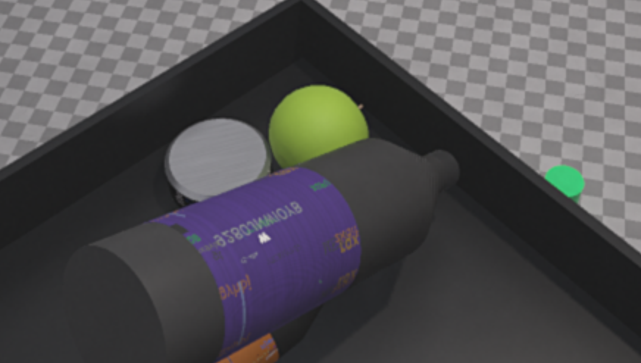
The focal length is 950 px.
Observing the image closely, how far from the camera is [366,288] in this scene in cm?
72.6

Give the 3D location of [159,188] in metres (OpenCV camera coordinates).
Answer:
(-0.132, 0.006, 0.782)

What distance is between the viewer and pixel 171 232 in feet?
1.68

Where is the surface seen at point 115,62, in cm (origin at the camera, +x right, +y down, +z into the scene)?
(-18.9, -10.9, 87.0)

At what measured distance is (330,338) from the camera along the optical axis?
0.70m

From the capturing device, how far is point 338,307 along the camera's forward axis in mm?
717

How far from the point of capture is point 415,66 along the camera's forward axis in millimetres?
865

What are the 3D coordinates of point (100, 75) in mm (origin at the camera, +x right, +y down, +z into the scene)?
(-200, -96, 861)

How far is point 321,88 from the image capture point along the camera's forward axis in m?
0.74

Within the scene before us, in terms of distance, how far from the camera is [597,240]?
0.67 meters

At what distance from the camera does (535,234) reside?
2.399 feet

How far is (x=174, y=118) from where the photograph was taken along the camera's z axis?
794 mm

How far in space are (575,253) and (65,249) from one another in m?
0.39
